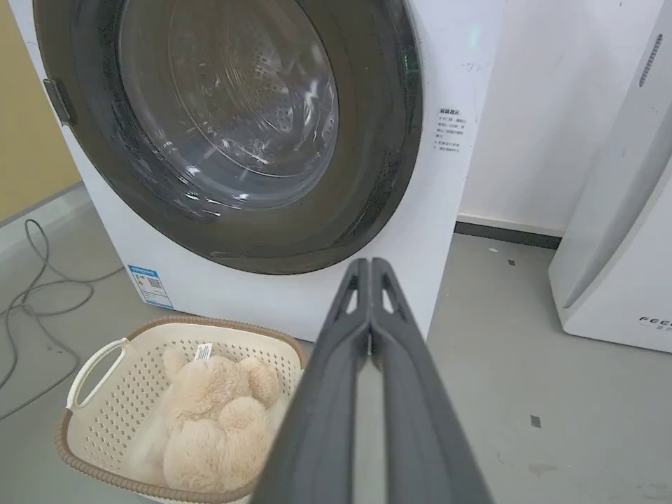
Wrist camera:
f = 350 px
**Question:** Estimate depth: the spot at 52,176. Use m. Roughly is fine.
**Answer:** 1.08 m

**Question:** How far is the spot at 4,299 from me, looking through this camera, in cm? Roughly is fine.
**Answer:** 86 cm

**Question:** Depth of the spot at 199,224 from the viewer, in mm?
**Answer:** 542 mm

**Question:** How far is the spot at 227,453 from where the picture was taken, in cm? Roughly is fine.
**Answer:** 46 cm

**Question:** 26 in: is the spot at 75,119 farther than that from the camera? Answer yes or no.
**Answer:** No

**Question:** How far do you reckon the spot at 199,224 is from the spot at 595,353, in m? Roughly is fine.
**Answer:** 0.81 m

